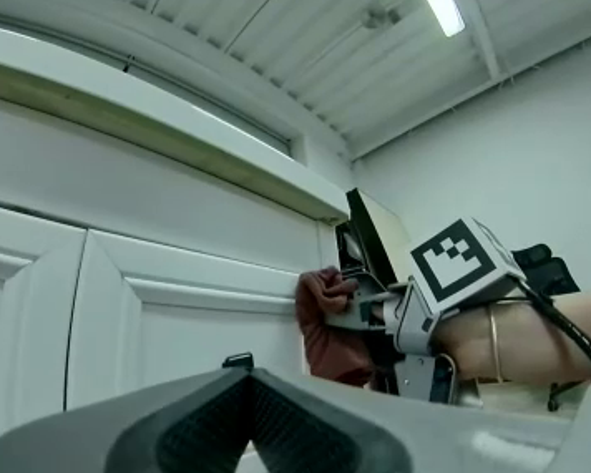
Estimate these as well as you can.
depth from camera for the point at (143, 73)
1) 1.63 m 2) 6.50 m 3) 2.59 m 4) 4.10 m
1)
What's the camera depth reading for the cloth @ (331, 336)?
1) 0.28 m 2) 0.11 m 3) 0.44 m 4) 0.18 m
1)
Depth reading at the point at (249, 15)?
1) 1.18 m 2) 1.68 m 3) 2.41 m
2)
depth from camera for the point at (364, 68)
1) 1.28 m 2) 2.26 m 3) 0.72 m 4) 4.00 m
2)
